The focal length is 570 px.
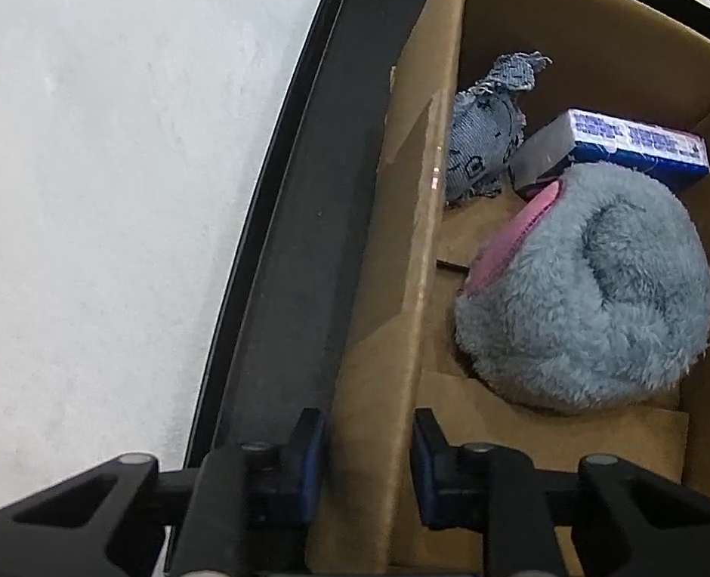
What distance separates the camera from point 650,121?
0.682ft

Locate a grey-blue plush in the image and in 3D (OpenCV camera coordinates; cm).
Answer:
(588,297), at (7.1, 0.3, 16.1)

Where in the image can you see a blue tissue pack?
(625, 142)

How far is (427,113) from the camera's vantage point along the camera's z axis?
13.1cm

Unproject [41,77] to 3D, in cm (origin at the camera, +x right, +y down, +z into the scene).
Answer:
(-15.5, -10.4, 23.1)

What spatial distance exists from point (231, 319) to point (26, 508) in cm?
11.7

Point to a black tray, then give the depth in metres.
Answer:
(285, 274), 0.213 metres

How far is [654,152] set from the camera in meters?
0.19

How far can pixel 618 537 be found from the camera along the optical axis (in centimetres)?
6.9

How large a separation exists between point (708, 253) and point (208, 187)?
0.22 metres

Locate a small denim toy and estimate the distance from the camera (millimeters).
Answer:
[482,138], 195 millimeters

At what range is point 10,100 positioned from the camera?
0.736ft

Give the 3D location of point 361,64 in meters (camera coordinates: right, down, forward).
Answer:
(0.003, -0.108, 0.255)

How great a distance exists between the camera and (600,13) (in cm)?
16.8

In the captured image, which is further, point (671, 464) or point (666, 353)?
point (671, 464)

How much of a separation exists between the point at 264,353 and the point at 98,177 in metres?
0.10

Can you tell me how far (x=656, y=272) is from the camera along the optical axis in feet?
0.52

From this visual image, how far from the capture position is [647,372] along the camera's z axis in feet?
0.51

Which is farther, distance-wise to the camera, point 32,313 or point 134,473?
point 32,313

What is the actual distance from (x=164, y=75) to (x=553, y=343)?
8.06 inches
